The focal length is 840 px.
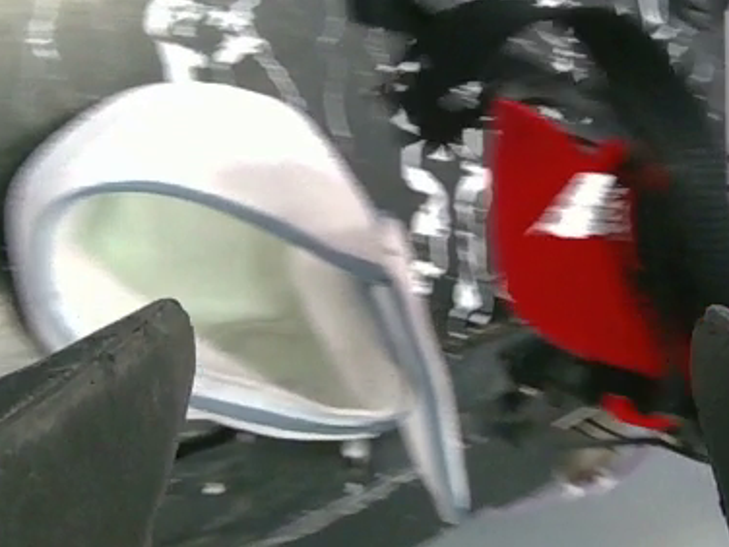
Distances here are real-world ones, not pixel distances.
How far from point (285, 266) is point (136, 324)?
257 mm

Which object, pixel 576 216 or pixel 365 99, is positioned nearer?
pixel 576 216

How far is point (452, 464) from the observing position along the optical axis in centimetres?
37.8

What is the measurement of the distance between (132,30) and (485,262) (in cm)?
26.8

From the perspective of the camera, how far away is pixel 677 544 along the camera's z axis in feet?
2.486

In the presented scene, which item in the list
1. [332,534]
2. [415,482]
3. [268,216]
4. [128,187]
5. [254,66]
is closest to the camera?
[128,187]

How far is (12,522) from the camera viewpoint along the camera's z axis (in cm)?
9.5

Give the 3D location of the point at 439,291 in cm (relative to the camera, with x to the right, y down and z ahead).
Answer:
(4.9, 1.1, 53.3)

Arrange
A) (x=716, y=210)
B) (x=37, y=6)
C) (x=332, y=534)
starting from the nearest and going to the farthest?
1. (x=716, y=210)
2. (x=37, y=6)
3. (x=332, y=534)

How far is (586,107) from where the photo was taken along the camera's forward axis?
191 mm

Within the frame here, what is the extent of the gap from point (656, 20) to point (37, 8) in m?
0.468

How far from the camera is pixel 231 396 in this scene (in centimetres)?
31.7

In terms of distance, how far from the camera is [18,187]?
1.224 feet

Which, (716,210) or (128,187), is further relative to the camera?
(128,187)

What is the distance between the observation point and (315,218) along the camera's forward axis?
32.0 centimetres

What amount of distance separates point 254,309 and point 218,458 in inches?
3.64

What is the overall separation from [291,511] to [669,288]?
34.5 cm

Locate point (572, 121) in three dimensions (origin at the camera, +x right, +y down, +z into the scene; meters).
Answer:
(0.051, -0.037, 0.198)

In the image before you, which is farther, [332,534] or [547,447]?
[547,447]

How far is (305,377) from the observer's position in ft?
1.392

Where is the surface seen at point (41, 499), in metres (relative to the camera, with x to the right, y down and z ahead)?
(-0.036, 0.026, 0.101)

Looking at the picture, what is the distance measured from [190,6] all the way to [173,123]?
0.381 feet

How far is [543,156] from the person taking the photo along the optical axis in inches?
8.39
